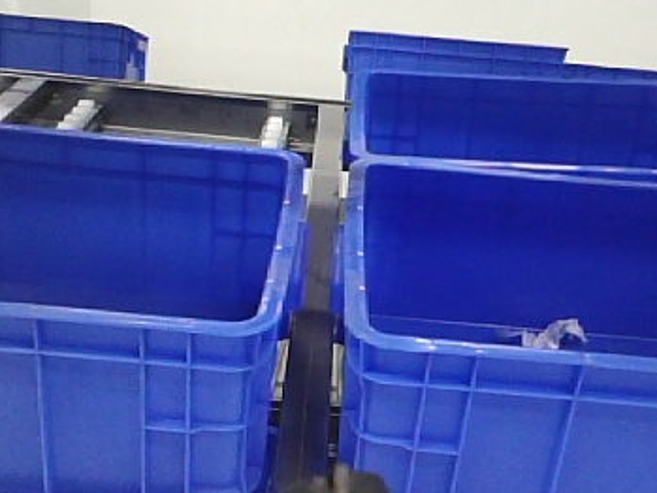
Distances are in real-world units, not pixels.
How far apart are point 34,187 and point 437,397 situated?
45.0cm

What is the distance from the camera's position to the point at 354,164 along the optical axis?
81.0 cm

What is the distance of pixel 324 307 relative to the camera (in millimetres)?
863

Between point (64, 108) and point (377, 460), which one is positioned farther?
point (64, 108)

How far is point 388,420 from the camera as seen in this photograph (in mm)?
572

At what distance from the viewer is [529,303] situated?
2.841ft

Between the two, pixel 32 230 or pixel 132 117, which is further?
pixel 132 117

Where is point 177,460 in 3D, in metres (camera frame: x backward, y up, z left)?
(-0.592, -0.138, 0.097)

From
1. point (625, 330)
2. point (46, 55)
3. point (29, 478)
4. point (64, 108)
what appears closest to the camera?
point (29, 478)

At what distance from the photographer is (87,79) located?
58.28 inches

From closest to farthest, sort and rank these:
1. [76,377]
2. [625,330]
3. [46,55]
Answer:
[76,377] < [625,330] < [46,55]

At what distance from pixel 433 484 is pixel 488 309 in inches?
11.93

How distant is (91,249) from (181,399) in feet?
1.06

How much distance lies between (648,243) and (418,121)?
1.167 feet

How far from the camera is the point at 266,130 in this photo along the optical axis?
139.4 centimetres

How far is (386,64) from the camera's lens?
178.6 centimetres

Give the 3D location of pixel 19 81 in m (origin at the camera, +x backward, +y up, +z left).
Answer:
(-1.427, 0.250, 0.470)

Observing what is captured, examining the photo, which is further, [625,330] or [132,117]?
[132,117]

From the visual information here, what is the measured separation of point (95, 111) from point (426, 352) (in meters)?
0.99

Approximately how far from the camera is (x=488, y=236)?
83.9 cm

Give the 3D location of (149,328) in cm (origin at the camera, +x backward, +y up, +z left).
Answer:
(-54.2, -4.8, 10.5)

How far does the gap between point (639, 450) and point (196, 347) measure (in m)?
0.28

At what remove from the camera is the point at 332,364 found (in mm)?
774
